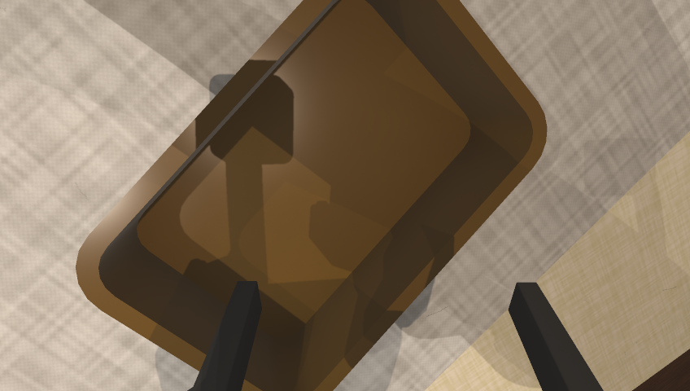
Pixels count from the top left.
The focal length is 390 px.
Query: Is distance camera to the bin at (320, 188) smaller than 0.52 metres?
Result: Yes.
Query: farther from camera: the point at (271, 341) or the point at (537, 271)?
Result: I'd go with the point at (537, 271).
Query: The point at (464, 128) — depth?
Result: Close to 0.234 metres.
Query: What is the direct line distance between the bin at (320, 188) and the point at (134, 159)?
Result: Somewhere around 0.096 metres.
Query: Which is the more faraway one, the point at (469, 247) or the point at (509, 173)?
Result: The point at (469, 247) is deeper.
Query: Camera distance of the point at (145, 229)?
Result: Looks like 0.203 metres.
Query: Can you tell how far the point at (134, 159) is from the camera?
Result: Around 0.199 metres.
